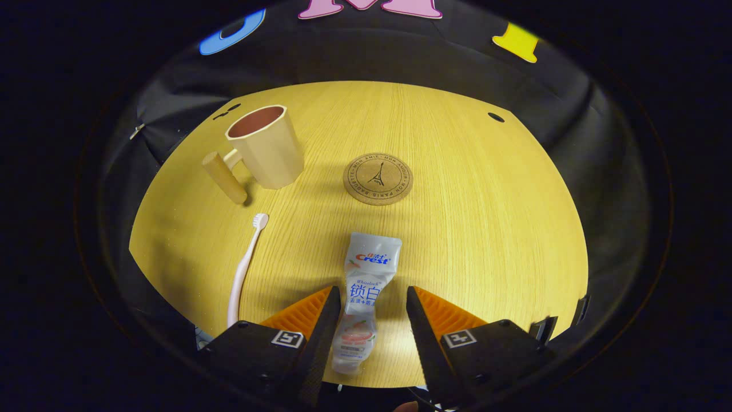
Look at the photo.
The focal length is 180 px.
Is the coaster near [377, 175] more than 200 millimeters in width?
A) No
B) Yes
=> A
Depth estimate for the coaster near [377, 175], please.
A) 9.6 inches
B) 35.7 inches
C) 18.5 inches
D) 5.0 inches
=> A
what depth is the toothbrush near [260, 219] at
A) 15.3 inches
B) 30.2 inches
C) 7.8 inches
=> C
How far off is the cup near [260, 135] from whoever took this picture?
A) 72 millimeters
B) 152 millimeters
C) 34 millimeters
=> B
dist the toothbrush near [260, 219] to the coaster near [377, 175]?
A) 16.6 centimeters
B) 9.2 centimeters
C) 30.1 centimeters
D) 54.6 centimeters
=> A
